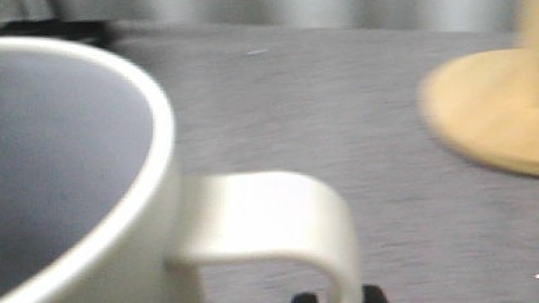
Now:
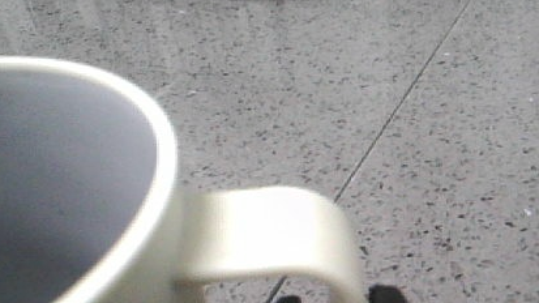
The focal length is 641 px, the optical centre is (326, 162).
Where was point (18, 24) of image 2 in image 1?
out of view
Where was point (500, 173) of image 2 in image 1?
[246, 287]
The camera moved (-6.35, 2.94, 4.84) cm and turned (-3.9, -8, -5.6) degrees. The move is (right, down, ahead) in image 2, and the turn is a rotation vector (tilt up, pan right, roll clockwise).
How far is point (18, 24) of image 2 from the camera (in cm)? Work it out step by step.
Match in image 1: out of view, so can't triangulate
Depth: about 36.7 cm
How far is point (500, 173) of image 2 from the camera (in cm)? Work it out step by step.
Match in image 1: (246, 287)
Lens distortion: small
With the camera's turn undone = (246, 287) rotated by (3.9, 8, 5.6) degrees = (327, 237)
Parallax in x = 327 - 500 = -173 px
Pixels from centre = 327 - 326 = 1 px
Depth = (focal length * move right - pixels from centre * move ahead) / parallax = (641 * (-6.35) - 1 * 4.84) / (-173) = (-4070.35 - 4.84) / (-173) = -4075.19 / (-173) = 23.6 cm
